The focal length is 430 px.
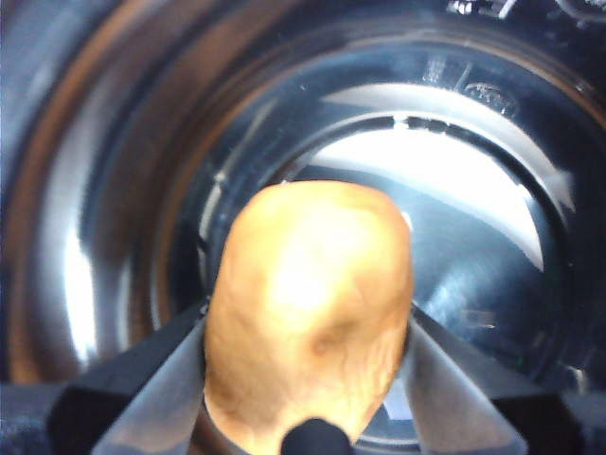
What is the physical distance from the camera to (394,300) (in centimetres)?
10.4

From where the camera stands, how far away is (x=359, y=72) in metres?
0.160

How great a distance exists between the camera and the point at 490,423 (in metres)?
0.071

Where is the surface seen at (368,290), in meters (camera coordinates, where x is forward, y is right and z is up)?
(0.100, 0.014, -0.015)

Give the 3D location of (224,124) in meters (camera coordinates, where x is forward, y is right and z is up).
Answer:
(0.157, -0.031, 0.037)

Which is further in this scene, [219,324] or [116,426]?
[219,324]

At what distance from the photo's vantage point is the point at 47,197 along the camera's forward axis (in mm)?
128

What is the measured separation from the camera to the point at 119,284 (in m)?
0.146

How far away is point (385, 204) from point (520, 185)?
8.7cm

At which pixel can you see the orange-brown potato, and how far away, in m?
[308, 314], 0.094 m

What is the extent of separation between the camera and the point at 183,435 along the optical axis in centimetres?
9.3

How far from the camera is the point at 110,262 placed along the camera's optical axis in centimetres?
14.3

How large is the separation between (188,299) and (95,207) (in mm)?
49

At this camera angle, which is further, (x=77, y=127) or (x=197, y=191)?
(x=197, y=191)

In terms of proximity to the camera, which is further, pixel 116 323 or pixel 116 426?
pixel 116 323

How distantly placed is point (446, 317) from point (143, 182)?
0.419 feet

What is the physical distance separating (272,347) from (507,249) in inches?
4.75

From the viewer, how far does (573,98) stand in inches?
5.78
